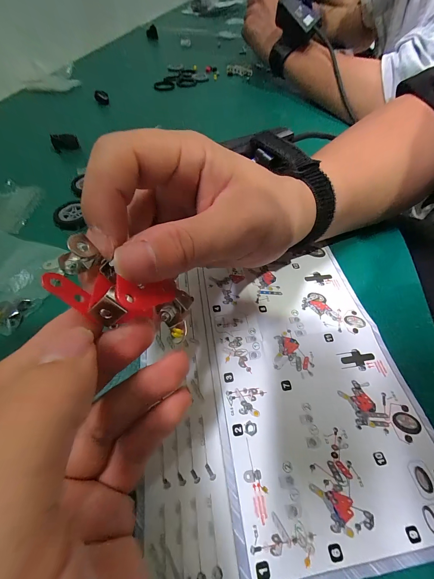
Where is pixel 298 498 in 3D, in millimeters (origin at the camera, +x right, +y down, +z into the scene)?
(42, 107, 126)

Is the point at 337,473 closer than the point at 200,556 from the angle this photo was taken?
No

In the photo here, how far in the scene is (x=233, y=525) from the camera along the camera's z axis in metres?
0.120

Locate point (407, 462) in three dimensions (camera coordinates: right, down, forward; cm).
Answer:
(10.5, 9.5, 13.6)

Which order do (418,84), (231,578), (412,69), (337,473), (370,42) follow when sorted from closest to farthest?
(231,578) → (337,473) → (418,84) → (412,69) → (370,42)

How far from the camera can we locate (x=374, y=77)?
0.343m

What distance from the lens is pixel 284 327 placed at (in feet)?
0.592

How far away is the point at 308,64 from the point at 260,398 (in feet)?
1.713

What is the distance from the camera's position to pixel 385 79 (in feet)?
1.044

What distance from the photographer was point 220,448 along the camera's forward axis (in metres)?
0.138

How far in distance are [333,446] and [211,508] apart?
0.243 ft

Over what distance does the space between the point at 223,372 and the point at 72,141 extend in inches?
13.90

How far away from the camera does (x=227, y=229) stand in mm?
111

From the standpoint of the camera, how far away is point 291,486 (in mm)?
129

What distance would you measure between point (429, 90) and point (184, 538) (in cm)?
38.4

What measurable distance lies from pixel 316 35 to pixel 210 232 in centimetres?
48.4

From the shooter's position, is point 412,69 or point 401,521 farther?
point 412,69

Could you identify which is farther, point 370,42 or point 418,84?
point 370,42

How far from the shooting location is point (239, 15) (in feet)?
2.537

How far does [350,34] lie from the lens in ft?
1.977

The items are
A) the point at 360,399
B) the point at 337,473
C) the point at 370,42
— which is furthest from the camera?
the point at 370,42

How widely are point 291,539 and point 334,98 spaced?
1.790ft

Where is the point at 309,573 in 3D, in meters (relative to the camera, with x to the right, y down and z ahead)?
(0.042, 0.129, 0.111)
